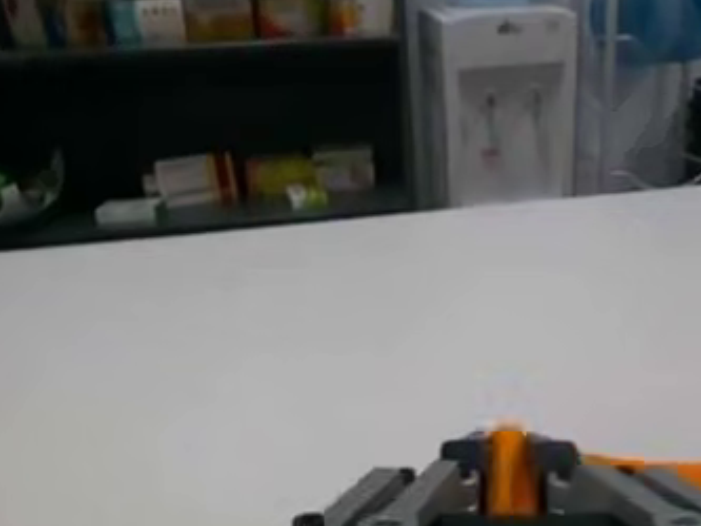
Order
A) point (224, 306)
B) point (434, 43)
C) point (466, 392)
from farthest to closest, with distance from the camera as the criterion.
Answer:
point (434, 43)
point (224, 306)
point (466, 392)

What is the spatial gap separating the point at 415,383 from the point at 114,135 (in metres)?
1.60

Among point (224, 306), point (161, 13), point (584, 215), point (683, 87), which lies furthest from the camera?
point (683, 87)

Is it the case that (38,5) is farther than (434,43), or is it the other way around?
(38,5)

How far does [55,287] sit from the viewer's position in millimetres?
602

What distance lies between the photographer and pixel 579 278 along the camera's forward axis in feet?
1.69

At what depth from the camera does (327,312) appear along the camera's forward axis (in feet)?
1.68

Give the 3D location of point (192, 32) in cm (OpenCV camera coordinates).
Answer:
(-34.5, -51.9, 167.1)

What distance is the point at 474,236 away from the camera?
60.7 centimetres

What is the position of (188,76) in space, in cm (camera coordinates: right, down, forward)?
(-38.0, -45.0, 179.2)

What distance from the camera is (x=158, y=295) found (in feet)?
1.87

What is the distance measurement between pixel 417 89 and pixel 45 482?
147.4cm

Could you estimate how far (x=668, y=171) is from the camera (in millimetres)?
1952

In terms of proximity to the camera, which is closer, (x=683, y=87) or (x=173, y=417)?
(x=173, y=417)

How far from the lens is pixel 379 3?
1504 millimetres

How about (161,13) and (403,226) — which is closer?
(403,226)

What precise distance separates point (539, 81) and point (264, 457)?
1293mm

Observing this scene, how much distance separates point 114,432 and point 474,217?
14.33 inches

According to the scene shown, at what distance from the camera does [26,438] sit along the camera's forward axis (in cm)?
42.1

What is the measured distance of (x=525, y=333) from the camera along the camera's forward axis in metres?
0.45

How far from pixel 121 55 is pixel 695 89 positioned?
1421 millimetres

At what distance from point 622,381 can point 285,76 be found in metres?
1.54

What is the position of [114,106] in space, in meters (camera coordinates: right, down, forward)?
(-0.555, -0.377, 1.815)
